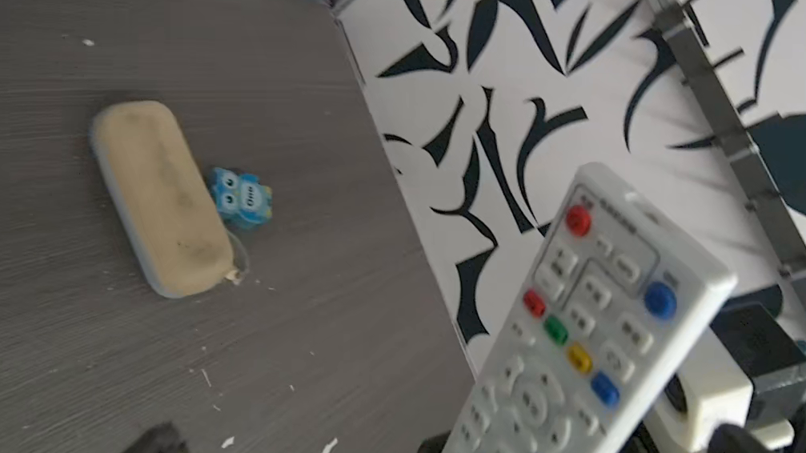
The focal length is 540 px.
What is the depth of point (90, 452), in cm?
40.9
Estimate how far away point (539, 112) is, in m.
0.779
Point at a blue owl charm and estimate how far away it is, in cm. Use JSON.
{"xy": [242, 196], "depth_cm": 58.5}
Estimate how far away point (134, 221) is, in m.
0.474
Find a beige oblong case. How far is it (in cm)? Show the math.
Location: (159, 196)
Edge pixels: (119, 103), (203, 291)
Size in pixels = √((203 − 119)² + (291 − 103)²) = 206 px
Physical size ≈ 18.0 cm
Distance from the camera = focal length × physical size / size in pixels = 540 × 18.0 / 206 = 47.2 cm
